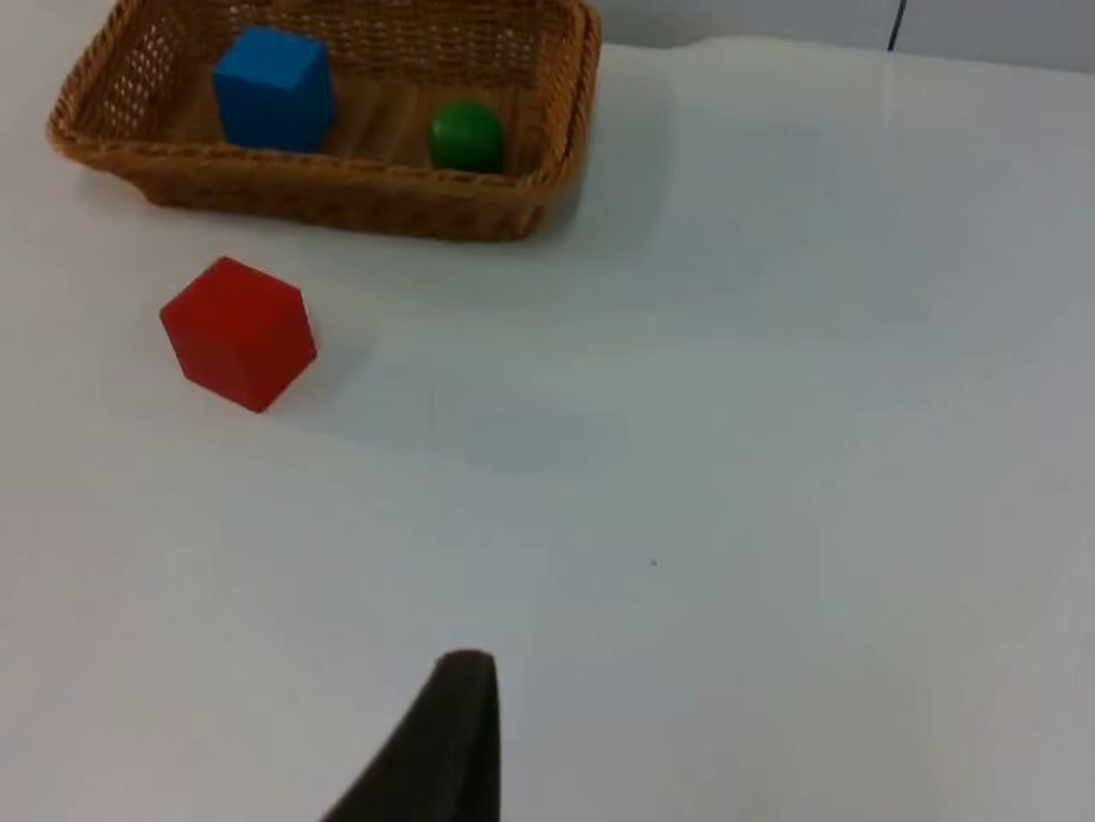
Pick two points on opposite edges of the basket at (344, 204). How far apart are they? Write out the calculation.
Physical size ≈ 30.3 cm
Edges: (48, 120), (591, 120)
Apparent size = 591 - 48 = 543 px
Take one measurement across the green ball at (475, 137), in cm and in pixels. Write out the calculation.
Physical size ≈ 4.3 cm
Edges: (430, 137), (505, 137)
Apparent size = 505 - 430 = 75 px
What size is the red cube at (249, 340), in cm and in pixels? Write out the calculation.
Physical size ≈ 6.6 cm
Edges: (192, 282), (291, 382)
Apparent size = √((291 - 192)² + (382 - 282)²) = 141 px
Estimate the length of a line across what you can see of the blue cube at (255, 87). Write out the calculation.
Physical size ≈ 7.0 cm
Edges: (214, 84), (331, 93)
Apparent size = √((331 - 214)² + (93 - 84)²) = 117 px
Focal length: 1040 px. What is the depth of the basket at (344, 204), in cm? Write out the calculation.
Depth = focal length × physical size / apparent size = 1040 × 30.3 / 543 = 58.0 cm
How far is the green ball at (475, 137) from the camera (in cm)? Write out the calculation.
Depth = focal length × physical size / apparent size = 1040 × 4.3 / 75 = 59.6 cm
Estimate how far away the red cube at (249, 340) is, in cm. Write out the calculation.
Depth = focal length × physical size / apparent size = 1040 × 6.6 / 141 = 48.7 cm
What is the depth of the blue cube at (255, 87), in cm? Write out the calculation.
Depth = focal length × physical size / apparent size = 1040 × 7.0 / 117 = 62.2 cm
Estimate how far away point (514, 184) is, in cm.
54.1
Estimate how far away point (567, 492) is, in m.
0.492
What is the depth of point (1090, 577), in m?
0.461
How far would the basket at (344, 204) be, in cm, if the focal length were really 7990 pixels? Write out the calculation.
Depth = focal length × physical size / apparent size = 7990 × 30.3 / 543 = 445.9 cm
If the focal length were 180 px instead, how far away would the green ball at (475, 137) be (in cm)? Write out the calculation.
Depth = focal length × physical size / apparent size = 180 × 4.3 / 75 = 10.3 cm
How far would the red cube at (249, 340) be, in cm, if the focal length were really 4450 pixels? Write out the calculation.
Depth = focal length × physical size / apparent size = 4450 × 6.6 / 141 = 208.3 cm
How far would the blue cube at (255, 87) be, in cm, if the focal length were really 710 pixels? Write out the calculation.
Depth = focal length × physical size / apparent size = 710 × 7.0 / 117 = 42.5 cm
